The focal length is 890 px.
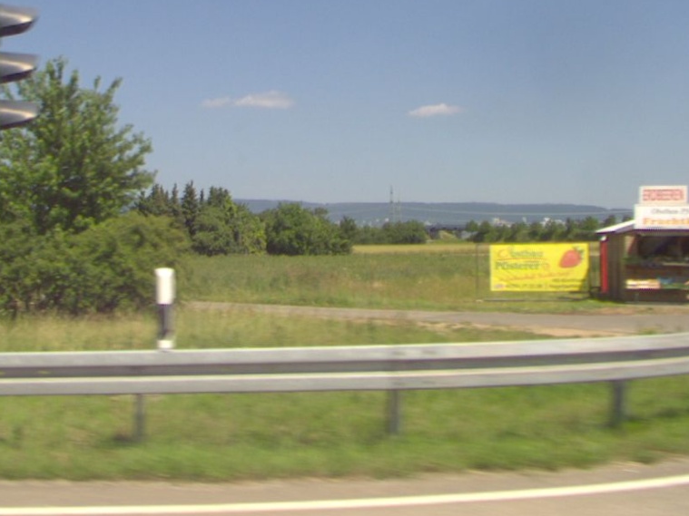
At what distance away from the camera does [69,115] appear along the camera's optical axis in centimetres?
2055

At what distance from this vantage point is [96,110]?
20896 millimetres

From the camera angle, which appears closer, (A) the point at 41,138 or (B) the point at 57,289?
(B) the point at 57,289

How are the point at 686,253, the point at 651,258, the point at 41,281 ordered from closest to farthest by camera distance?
the point at 41,281 < the point at 651,258 < the point at 686,253

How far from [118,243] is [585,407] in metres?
12.4

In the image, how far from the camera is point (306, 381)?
639cm

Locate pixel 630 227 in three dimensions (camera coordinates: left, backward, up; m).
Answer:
(-8.67, -30.18, 0.96)

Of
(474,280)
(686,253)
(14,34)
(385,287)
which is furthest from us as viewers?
(474,280)

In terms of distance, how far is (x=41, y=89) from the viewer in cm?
2178

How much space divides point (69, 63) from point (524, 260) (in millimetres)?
16952

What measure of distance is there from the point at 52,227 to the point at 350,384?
53.0 feet

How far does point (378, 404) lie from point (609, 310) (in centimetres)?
1845

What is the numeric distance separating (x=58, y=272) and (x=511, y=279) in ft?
55.6

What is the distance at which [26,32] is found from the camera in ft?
22.8

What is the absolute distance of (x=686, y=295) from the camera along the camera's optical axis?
29689 millimetres

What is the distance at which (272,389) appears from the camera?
6356 mm

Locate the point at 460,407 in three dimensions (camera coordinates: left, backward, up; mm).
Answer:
(-1050, -8850, -1362)

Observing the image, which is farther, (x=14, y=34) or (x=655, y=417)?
(x=655, y=417)

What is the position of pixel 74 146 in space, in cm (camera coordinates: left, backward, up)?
(636, -2028, 254)

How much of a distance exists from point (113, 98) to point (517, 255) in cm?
1537

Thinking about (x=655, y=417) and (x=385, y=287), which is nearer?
(x=655, y=417)

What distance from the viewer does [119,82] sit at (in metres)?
21.4

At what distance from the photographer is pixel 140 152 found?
20930mm
